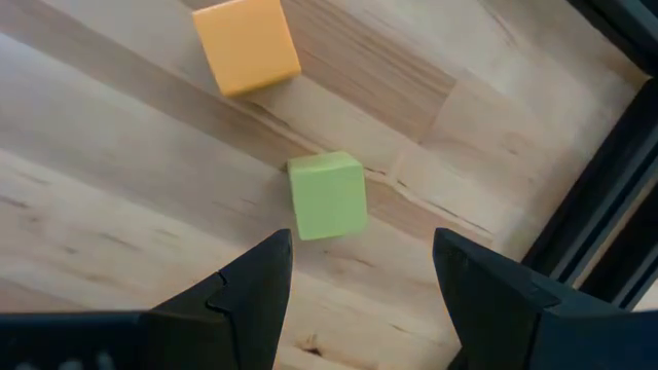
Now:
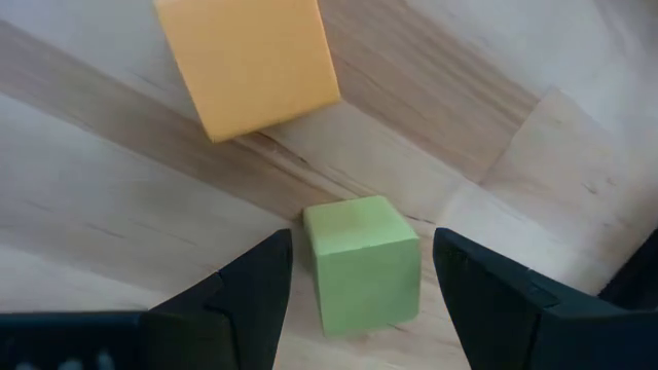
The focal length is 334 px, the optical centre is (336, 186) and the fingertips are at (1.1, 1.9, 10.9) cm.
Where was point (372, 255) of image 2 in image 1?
[330, 176]
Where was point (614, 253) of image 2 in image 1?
[542, 205]
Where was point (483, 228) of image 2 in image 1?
[427, 180]
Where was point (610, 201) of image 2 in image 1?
[529, 161]
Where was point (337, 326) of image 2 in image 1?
[309, 230]
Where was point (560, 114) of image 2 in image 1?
[476, 91]
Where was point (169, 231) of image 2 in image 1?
[193, 175]
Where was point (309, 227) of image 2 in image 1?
[290, 169]
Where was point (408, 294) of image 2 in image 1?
[357, 206]
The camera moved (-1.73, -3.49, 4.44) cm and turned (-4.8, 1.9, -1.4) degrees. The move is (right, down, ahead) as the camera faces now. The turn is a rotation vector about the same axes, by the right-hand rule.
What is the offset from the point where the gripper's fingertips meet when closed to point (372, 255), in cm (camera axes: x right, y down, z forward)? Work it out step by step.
Same point in image 1: (330, 176)
Lens distortion: small
Without the rotation = (330, 176) rotated by (4.8, -1.9, 1.4) degrees = (319, 148)
Disparity in y = 148 - 255 = -107 px
Pixels from centre = 148 - 186 = -38 px
Depth = (focal length * move down - pixels from centre * move ahead) / disparity = (334 * (-3.49) - (-38) * 4.44) / (-107) = (-1165.66 - (-168.72)) / (-107) = -996.94 / (-107) = 9.3 cm
Right of the camera = (x - centre x) * depth / focal length = (372 - 336) * 9.3 / 334 = 1.0 cm
Down from the camera = (y - centre y) * depth / focal length = (255 - 186) * 9.3 / 334 = 1.9 cm
Offset = (right, down, depth) - fingertips = (1.0, 1.9, 9.3) - (1.1, 1.9, 10.9) = (-0.1, 0.0, -1.6) cm
If I closed now, would that point be between the fingertips? yes
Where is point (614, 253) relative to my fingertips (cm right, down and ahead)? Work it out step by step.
Same point in image 1: (542, 205)
Lens distortion: small
Without the rotation = (542, 205) rotated by (4.8, -1.9, 1.4) degrees = (526, 182)
Disparity in x = 526 - 614 = -88 px
Pixels from centre = 526 - 336 = 190 px
Depth = (focal length * move right - pixels from centre * move ahead) / disparity = (334 * (-1.73) - 190 * 4.44) / (-88) = (-577.82 - 843.6) / (-88) = -1421.42 / (-88) = 16.2 cm
Right of the camera: about 13.7 cm
Down from the camera: about 3.3 cm
Offset = (right, down, depth) - fingertips = (13.7, 3.3, 16.2) - (1.1, 1.9, 10.9) = (12.6, 1.4, 5.3) cm
If I closed now, would that point be between the fingertips? no
